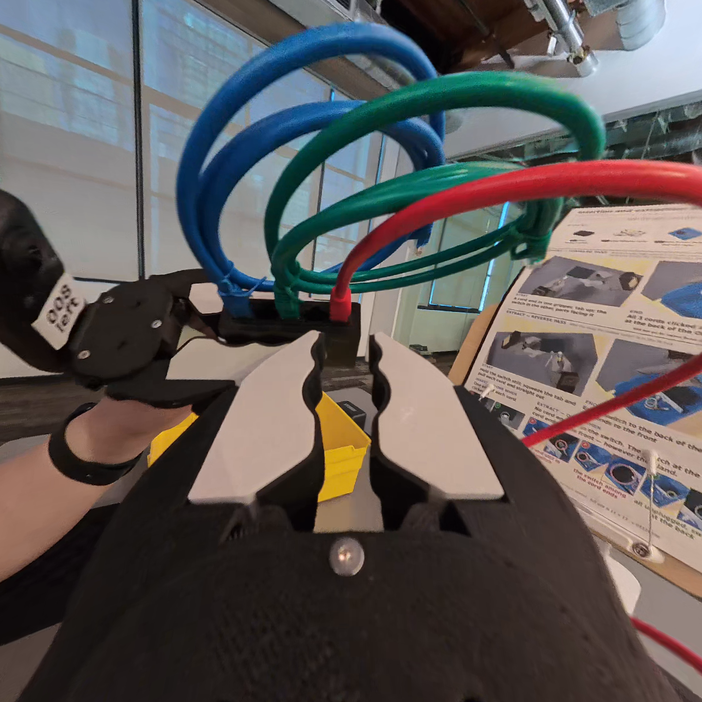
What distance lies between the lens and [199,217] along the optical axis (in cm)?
10.7

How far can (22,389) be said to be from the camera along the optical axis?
201.5 cm

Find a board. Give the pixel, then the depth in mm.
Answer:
[592,361], 357 mm

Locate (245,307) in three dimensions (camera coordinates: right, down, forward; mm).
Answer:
(-59, -24, 164)

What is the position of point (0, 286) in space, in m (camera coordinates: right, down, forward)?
(-0.147, -0.027, 0.124)

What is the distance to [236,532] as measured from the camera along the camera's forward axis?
0.060 metres

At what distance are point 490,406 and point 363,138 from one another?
11.984 ft

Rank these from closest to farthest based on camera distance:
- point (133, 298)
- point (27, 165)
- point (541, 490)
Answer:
point (541, 490)
point (133, 298)
point (27, 165)

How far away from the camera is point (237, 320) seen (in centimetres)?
17.5

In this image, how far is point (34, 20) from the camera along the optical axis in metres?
1.725

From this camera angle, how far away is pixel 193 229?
0.109 m

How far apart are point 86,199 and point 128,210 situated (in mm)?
231

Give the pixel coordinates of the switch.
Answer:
(296,328)

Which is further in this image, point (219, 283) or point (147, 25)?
point (147, 25)

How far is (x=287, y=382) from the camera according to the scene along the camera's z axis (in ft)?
0.317

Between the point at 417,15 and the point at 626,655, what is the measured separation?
411.5 cm

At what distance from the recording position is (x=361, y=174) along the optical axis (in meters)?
3.298

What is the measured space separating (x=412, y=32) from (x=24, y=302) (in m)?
3.996

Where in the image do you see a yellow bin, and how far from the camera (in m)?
(342, 452), 0.431 m

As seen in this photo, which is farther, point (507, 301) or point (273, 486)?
point (507, 301)
